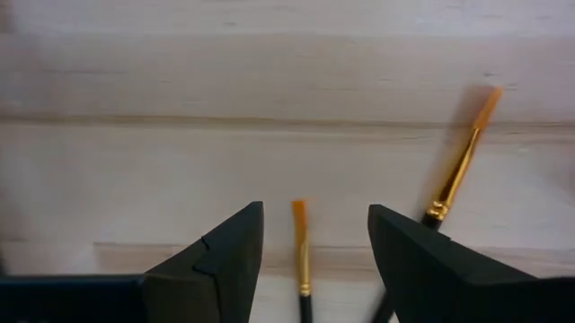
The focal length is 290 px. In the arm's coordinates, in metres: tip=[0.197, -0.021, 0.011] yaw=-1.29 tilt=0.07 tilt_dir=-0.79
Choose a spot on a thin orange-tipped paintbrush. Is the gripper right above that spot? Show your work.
Thin orange-tipped paintbrush: at (301, 256)
Going straight down, the gripper lands at: (312, 200)
Gap right in the picture ~ -0.005 m
Gap up in the picture ~ -0.027 m
Picture right, in the arm's axes = (cos(yaw), sin(yaw)) = (cos(-1.29), sin(-1.29)) = (0.277, -0.961)
Picture up, in the arm's axes = (-sin(yaw), cos(yaw)) = (0.961, 0.277)
Move = gap right * picture right + gap up * picture up = -0.005 * (0.277, -0.961) + (-0.027) * (0.961, 0.277) = (-0.027, -0.003) m
Target = tip + move = (0.197, -0.021) + (-0.027, -0.003) = (0.170, -0.024) m
Distance to move = sqrt((-0.027)**2 + (-0.003)**2) = 0.027 m
Lined up (within 0.02 m)? 0.027 >= 0.02, so no
